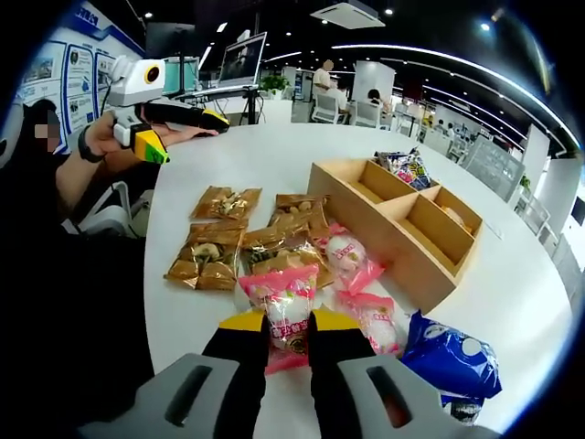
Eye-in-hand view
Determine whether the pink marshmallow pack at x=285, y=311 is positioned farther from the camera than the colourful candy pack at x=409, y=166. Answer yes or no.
No
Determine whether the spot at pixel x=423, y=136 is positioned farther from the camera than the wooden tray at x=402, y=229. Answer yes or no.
Yes
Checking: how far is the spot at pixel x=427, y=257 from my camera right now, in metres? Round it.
0.12
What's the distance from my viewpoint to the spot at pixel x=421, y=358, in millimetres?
71
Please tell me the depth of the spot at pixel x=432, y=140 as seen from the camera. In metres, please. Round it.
3.58
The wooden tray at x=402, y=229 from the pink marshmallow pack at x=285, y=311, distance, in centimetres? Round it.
11
